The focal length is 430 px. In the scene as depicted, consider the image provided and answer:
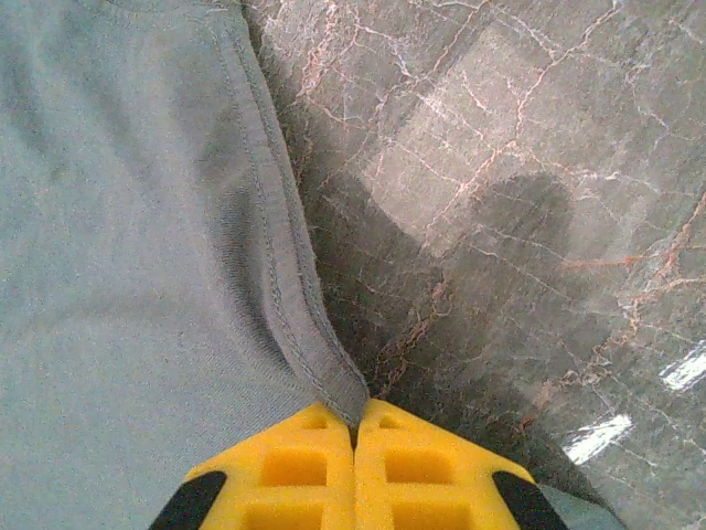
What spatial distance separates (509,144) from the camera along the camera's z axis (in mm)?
134

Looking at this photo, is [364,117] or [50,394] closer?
[364,117]

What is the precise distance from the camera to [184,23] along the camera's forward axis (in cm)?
16.4

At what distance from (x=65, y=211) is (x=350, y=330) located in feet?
0.480

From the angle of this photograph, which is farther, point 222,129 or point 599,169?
point 222,129

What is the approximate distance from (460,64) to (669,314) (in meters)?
0.098

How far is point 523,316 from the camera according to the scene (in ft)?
0.454

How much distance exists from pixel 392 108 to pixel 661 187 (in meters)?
0.084

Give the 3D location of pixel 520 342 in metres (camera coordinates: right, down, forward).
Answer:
(0.053, 0.026, 0.140)

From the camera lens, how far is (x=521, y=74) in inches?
5.16

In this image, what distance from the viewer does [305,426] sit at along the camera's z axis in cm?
8.0

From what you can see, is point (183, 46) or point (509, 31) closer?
point (509, 31)

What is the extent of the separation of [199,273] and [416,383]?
9.3cm

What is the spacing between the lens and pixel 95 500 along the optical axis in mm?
210

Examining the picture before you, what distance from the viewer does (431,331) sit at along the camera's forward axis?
149 mm

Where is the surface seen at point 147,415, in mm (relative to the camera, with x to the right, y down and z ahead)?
(-94, 69, 192)

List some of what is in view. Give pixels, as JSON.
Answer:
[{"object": "stitched hem", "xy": [275, 289]}]

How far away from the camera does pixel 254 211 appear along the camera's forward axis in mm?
155
